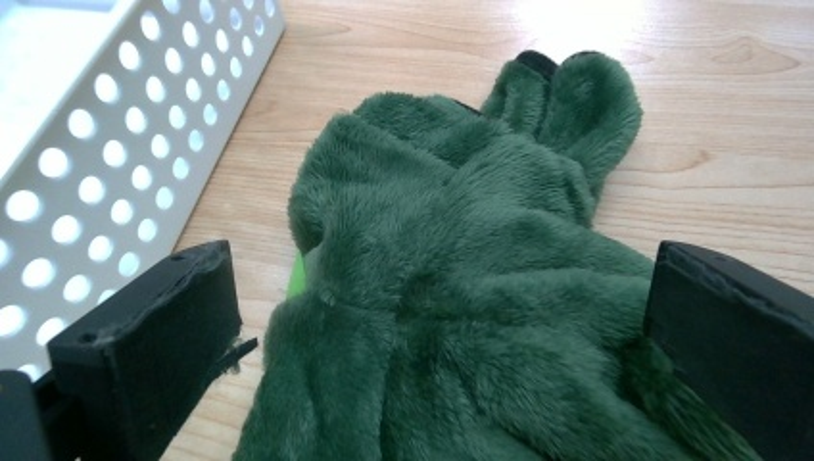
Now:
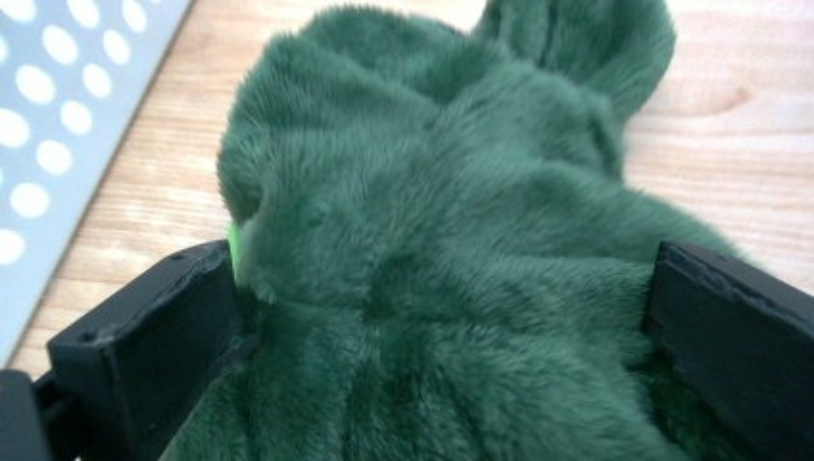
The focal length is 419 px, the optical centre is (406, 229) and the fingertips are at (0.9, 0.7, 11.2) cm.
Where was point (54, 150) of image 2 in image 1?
[165, 193]
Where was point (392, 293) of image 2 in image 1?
[416, 300]
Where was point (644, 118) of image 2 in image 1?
[623, 173]
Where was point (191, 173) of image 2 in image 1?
[258, 211]
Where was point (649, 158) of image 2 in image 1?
[626, 205]
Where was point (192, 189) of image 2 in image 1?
[260, 223]
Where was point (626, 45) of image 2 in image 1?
[602, 120]
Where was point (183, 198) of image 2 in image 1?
[252, 231]
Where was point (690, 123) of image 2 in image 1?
[660, 178]
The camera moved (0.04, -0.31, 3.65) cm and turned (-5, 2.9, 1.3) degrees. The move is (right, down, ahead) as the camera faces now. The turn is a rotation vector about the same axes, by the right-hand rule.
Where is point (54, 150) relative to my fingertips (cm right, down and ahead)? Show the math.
In image 1: (165, 193)
Lens distortion: small
With the camera's turn undone = (165, 193) rotated by (5, -2.9, -1.3) degrees = (132, 160)
Shift in x = 132 − 54 = 78 px
Pixels from centre = 132 − 406 = -274 px
Depth = (focal length × move right − pixels from centre × move ahead) / shift = (419 × 0.04 − (-274) × 3.65) / 78 = (16.76 − (-1000.1)) / 78 = 1016.86 / 78 = 13.0 cm
Right of the camera = (x − centre x) × depth / focal length = (54 − 406) × 13.0 / 419 = -10.9 cm
Down from the camera = (y − centre y) × depth / focal length = (150 − 229) × 13.0 / 419 = -2.5 cm
From the fingertips = (right, down, depth) − fingertips = (-10.9, -2.5, 13.0) − (0.9, 0.7, 11.2) = (-11.8, -3.2, 1.8) cm
Between the fingers? no
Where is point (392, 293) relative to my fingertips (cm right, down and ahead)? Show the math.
In image 1: (416, 300)
Lens distortion: small
With the camera's turn undone = (416, 300) rotated by (5, -2.9, -1.3) degrees = (396, 263)
Shift in y = 263 − 293 = -30 px
Pixels from centre = 263 − 229 = 34 px
Depth = (focal length × move down − pixels from centre × move ahead) / shift = (419 × (-0.31) − 34 × 3.65) / (-30) = (-129.89 − 124.1) / (-30) = -253.99 / (-30) = 8.5 cm
Right of the camera = (x − centre x) × depth / focal length = (392 − 406) × 8.5 / 419 = -0.3 cm
Down from the camera = (y − centre y) × depth / focal length = (293 − 229) × 8.5 / 419 = 1.3 cm
From the fingertips = (right, down, depth) − fingertips = (-0.3, 1.3, 8.5) − (0.9, 0.7, 11.2) = (-1.2, 0.6, -2.7) cm
Between the fingers? maybe
